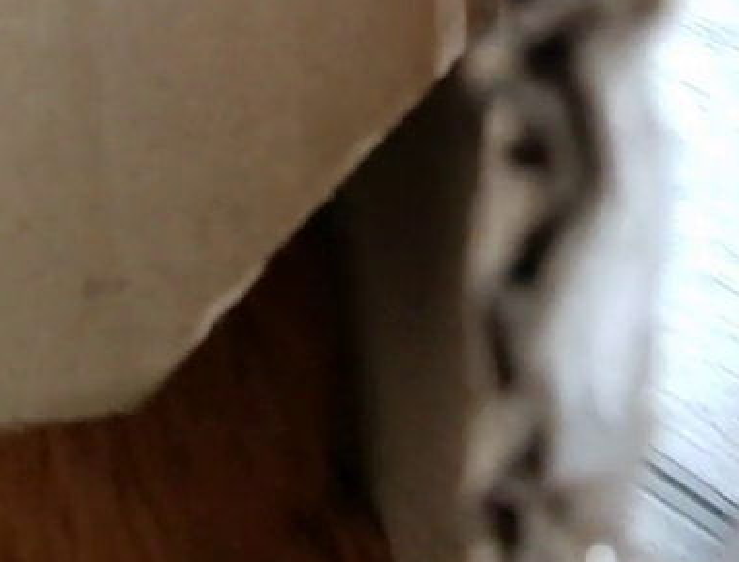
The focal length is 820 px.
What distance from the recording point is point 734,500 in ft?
2.130

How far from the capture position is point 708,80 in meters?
0.306

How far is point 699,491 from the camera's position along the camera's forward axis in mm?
678

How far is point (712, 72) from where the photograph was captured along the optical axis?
0.299m

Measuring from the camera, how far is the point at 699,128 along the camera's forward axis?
13.08 inches
